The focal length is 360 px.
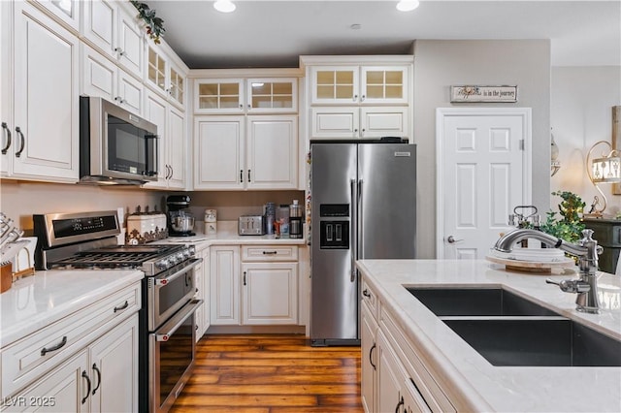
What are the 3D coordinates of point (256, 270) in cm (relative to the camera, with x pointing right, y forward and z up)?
(-50, 337, -60)

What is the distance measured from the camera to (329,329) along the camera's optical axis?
10.2 feet

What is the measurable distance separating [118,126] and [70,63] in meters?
0.39

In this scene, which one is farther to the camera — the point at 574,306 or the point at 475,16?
the point at 475,16

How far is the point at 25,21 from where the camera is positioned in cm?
147

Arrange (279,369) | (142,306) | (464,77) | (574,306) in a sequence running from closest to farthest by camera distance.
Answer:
(574,306) < (142,306) < (279,369) < (464,77)

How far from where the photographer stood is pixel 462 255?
3273 millimetres

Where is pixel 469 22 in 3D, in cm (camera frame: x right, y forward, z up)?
(129, 295, 150)

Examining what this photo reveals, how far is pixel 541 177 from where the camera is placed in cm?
329

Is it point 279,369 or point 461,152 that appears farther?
point 461,152

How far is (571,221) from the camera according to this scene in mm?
3570

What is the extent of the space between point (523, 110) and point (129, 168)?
3267 mm

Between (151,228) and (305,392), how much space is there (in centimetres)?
181

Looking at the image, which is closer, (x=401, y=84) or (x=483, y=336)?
(x=483, y=336)

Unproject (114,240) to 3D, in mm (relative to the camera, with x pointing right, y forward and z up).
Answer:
(-1405, 2588, -246)

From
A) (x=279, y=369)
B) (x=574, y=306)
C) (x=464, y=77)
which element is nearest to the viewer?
(x=574, y=306)

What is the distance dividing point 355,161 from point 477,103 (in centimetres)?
129

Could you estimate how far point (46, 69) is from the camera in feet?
5.23

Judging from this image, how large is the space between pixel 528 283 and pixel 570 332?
0.40 meters

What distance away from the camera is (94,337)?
1.44 metres

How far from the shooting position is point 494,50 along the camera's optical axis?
3.27 m

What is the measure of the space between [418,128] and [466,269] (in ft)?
5.77

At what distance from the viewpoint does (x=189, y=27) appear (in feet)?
9.79
